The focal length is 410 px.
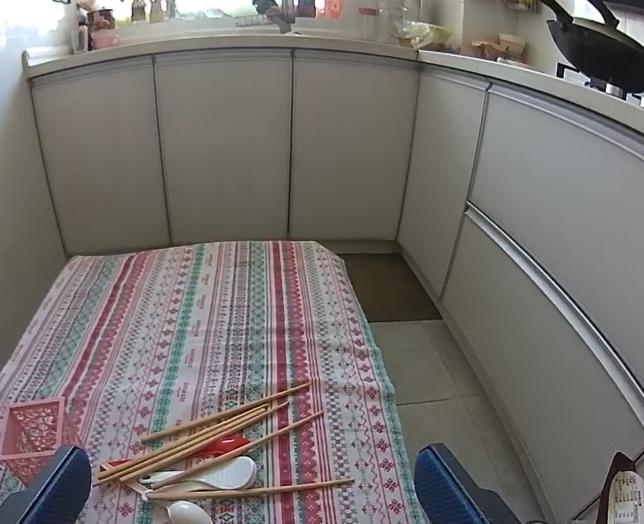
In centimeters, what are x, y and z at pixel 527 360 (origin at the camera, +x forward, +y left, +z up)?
(77.7, -45.1, -18.8)

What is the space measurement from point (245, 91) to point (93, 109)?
1.525 feet

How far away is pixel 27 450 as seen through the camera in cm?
32.3

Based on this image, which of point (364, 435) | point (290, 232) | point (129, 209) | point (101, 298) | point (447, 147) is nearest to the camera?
point (364, 435)

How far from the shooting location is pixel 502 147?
0.847 m

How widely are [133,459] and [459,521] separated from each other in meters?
0.449

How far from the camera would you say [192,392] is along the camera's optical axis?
0.510 metres

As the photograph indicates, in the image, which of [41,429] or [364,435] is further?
[364,435]

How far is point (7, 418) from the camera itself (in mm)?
314

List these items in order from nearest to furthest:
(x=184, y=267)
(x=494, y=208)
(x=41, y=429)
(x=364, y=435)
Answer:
(x=41, y=429) < (x=364, y=435) < (x=184, y=267) < (x=494, y=208)

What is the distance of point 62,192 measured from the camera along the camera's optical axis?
1.136m

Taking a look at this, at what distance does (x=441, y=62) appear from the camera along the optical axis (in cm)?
102.2

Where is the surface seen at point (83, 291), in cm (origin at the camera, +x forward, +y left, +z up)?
(68.9, 46.0, -4.3)

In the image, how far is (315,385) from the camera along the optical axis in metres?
0.544

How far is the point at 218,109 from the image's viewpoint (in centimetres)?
113.5

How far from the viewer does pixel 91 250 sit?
1269mm

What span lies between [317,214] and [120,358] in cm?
93.5

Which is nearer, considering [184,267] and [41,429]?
[41,429]

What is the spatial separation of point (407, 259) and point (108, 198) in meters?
1.046

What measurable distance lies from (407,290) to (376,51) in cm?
79.1

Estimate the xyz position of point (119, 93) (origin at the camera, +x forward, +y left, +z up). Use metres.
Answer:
(1.033, 0.572, 0.535)

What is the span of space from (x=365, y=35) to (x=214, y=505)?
5.718 ft

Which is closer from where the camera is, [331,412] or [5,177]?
[331,412]
